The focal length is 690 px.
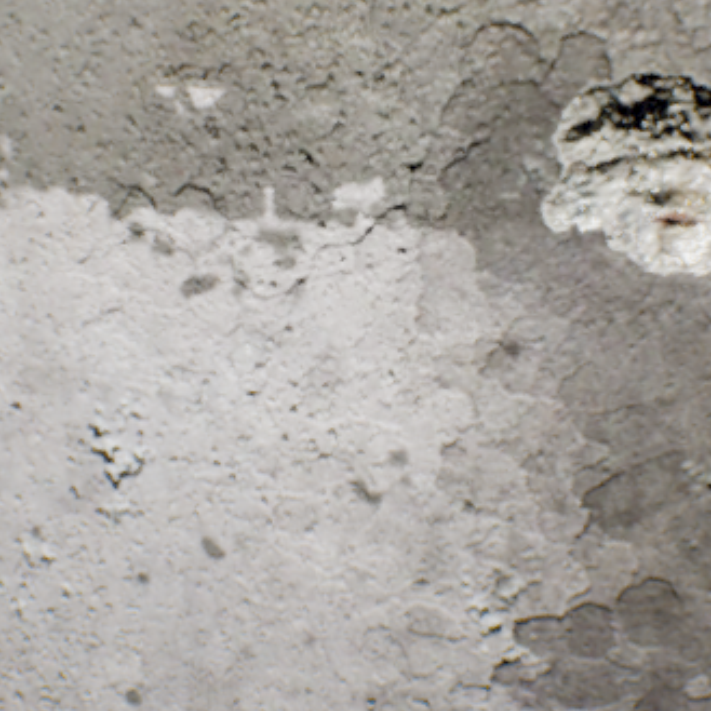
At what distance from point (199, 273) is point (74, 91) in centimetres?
20

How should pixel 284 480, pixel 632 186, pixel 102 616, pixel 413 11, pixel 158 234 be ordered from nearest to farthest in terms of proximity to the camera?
pixel 413 11 < pixel 632 186 < pixel 158 234 < pixel 284 480 < pixel 102 616

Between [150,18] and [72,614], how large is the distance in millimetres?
621

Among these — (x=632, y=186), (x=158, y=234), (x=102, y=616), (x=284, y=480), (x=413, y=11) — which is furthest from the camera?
(x=102, y=616)

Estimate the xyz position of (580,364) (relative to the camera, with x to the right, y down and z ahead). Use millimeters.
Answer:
(212, 3, 663)

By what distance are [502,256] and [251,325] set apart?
0.25 m

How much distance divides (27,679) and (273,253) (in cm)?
55

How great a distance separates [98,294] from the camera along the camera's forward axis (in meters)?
0.68

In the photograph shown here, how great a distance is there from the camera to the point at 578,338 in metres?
0.65

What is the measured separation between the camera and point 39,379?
71cm

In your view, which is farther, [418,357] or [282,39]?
[418,357]

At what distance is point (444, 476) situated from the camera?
712 millimetres

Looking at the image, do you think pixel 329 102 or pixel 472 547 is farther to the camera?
pixel 472 547

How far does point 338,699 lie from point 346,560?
0.53 ft

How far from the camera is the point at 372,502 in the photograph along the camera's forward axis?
0.73 m

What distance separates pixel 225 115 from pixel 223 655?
56cm

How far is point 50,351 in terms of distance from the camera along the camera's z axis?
2.29ft

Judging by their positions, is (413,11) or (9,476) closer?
(413,11)

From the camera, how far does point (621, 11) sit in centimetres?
55

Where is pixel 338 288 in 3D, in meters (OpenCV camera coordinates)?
(-0.02, -0.07, 0.66)

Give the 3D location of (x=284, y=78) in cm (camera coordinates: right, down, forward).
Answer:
(-6, -25, 59)

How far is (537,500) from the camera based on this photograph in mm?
712

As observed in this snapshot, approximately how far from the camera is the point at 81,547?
77 centimetres
